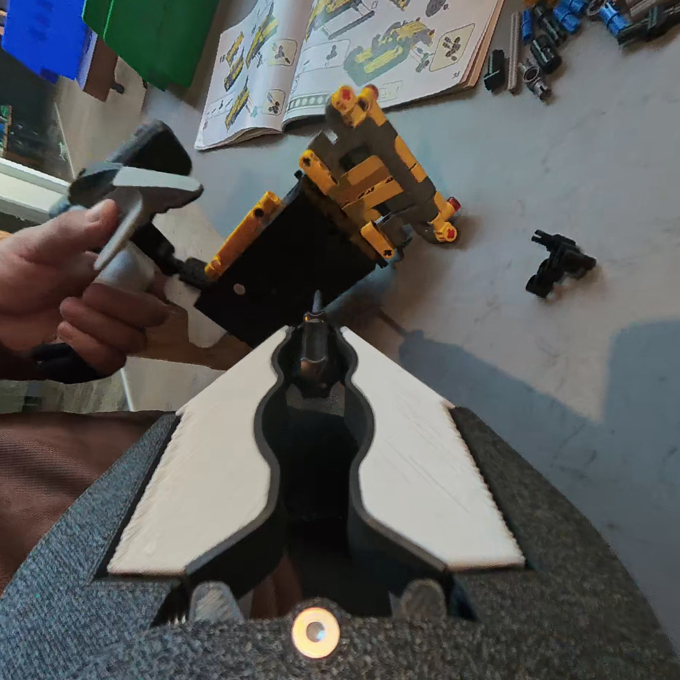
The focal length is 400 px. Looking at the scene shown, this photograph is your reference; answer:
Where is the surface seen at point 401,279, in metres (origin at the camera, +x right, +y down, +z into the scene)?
(0.035, -0.033, 0.244)

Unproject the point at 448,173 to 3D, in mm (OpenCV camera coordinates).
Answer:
(58, -89, 234)

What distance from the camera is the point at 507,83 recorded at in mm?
219

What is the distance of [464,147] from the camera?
230mm

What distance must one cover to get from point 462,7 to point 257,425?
0.883ft

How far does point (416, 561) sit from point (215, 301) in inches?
7.75

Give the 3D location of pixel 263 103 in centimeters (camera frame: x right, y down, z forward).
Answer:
(-6.8, -20.0, 36.3)

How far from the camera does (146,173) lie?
0.680 ft

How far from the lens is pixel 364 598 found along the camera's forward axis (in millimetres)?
229

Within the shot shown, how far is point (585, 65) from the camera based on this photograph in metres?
0.19

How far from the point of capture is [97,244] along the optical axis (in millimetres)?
235

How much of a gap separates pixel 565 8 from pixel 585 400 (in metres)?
0.17

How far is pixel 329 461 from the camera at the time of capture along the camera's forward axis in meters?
0.28

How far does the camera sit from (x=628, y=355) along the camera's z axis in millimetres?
160

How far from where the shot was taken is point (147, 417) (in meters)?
0.32
